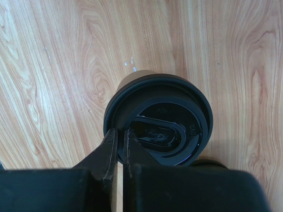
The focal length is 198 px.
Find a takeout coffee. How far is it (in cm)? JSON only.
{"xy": [156, 133], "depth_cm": 15.0}
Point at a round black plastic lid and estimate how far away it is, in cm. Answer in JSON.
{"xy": [196, 115], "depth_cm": 14.4}
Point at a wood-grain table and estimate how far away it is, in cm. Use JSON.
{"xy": [42, 69], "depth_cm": 23.2}
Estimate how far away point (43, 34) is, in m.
0.217
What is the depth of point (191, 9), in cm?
21.3
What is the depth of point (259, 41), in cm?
22.7
